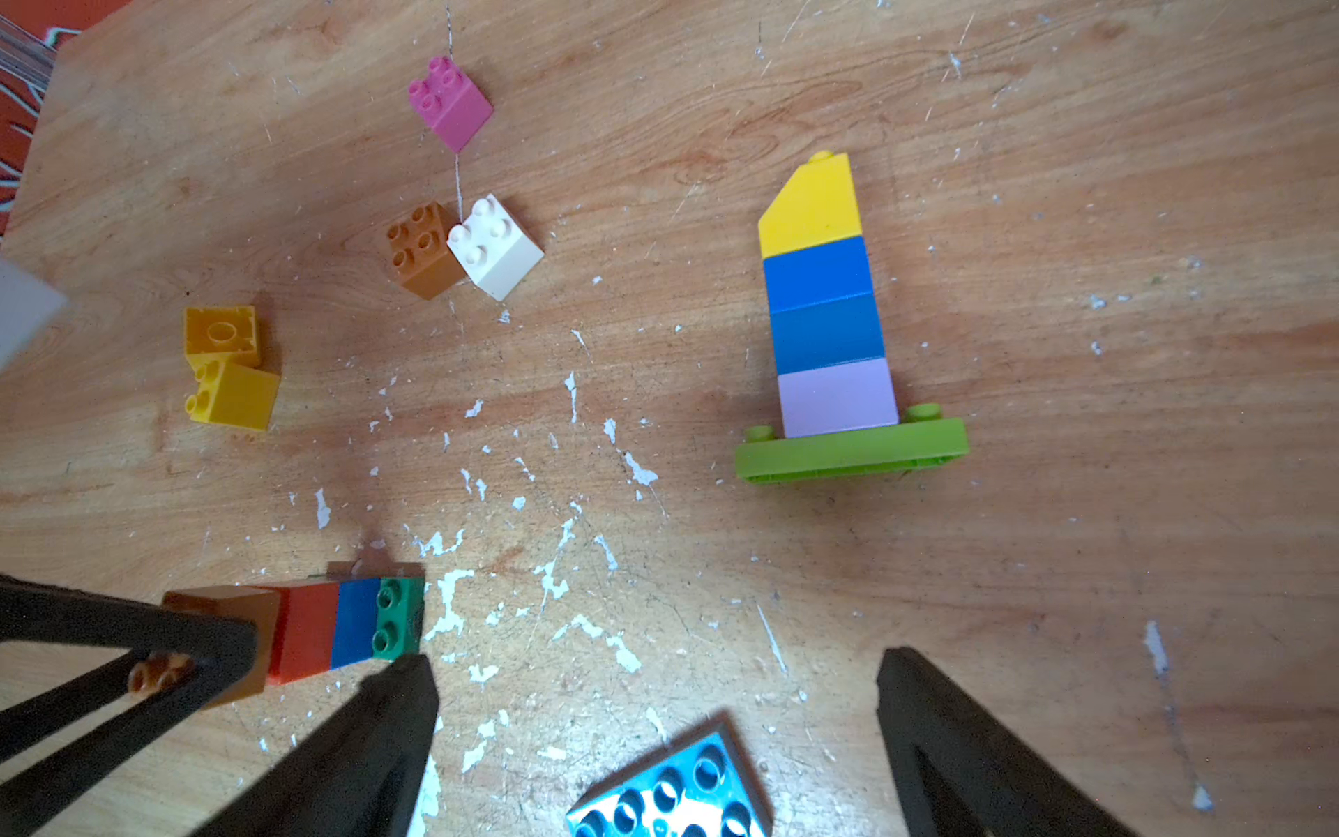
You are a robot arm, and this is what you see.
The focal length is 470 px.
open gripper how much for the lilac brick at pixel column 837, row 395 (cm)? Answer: Approximately 1.9 centimeters
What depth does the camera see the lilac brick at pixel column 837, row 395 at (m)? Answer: Approximately 0.143 meters
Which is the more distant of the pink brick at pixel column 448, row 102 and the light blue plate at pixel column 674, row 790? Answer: The pink brick
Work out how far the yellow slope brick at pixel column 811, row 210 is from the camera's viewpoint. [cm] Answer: Approximately 15.8 centimeters
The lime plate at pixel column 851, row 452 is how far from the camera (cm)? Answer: Approximately 13.8 centimeters
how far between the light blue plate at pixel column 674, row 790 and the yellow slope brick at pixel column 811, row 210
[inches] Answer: Approximately 7.2 inches
